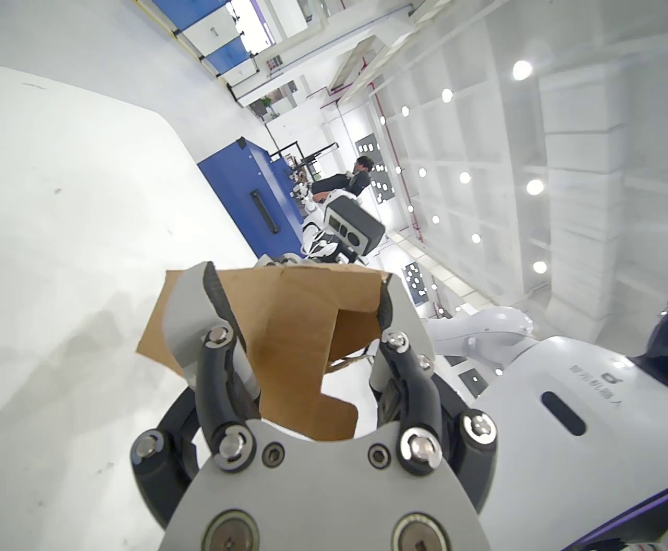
Q1. I'd like to know which is nearer the camera: the surface at [87, 161] or the carton near [298, 335].
A1. the carton near [298, 335]

Q2. Is the surface at [180, 109] nearer the camera than the surface at [86, 331], or is it the reverse?
A2. the surface at [86, 331]

Q3. In terms of distance from the camera, does the surface at [431, 165] exceed the surface at [462, 65]? True or false?
A3. true

Q4. From this vantage point, how far off is the surface at [539, 492]?
A4. 29.2 cm

Q5. How far does the surface at [83, 228] lie from the point of view of this shot?
A5. 24.5 cm

Q6. Now find how far the carton near [298, 335] is from the surface at [462, 65].
A6. 524.7 cm

Q7. What's the as-the-crow-flies distance from the surface at [87, 161] to the surface at [86, 331]?
A7. 22.5 cm

